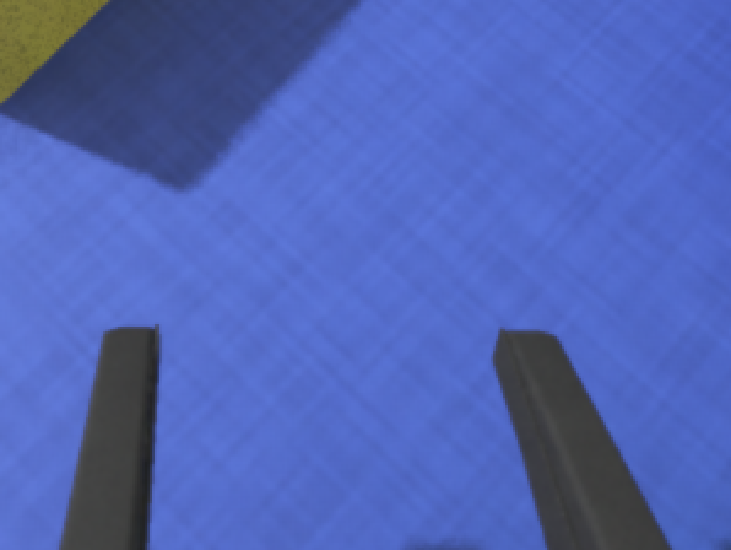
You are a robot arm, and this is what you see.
Query: Tell me the distance from the viewpoint to the spot at (25, 371). In inches, please.
Result: Around 6.5 inches.
Query: For this image, determine the depth of the spot at (413, 261). In inches, please.
Result: Around 7.2 inches.
Query: Estimate the distance from the camera to the spot at (597, 148). In inches, please.
Result: It's about 7.7 inches away.
Query: Quick one: depth of the spot at (300, 99), in inches?
Result: 7.5 inches or so.
Query: Tell me the distance from the viewpoint to the spot at (153, 87). In inches, please.
Result: About 7.3 inches from the camera.
